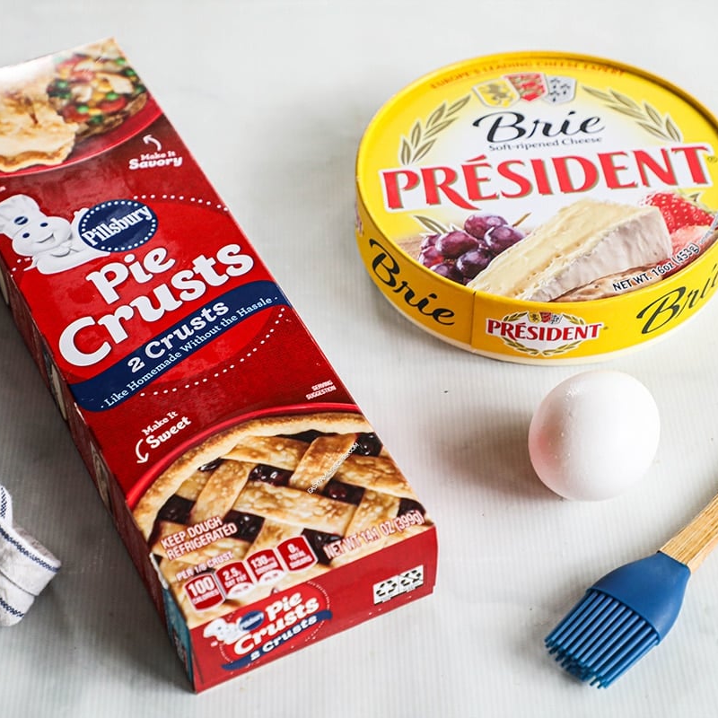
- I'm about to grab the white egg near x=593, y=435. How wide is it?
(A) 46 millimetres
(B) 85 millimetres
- A
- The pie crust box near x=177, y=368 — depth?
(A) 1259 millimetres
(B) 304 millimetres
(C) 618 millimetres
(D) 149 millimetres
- C
